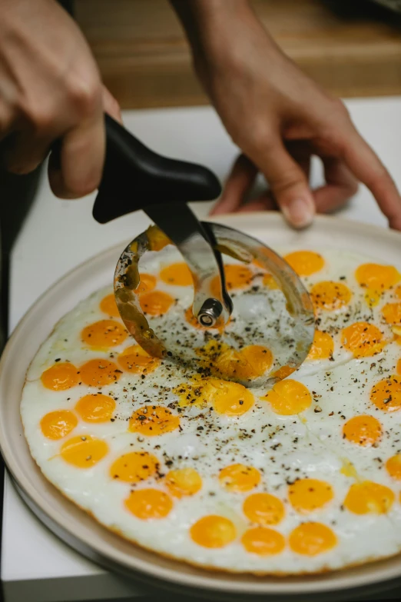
Tip to tip, the circular blade measures about 10.6 centimetres.
The circular blade near (250, 325) lies at a distance from the black pizza cutter handle near (145, 177) of about 13.0 centimetres.
Between the pizza cutter and the circular blade, the nearer to the camera turns out to be the pizza cutter.
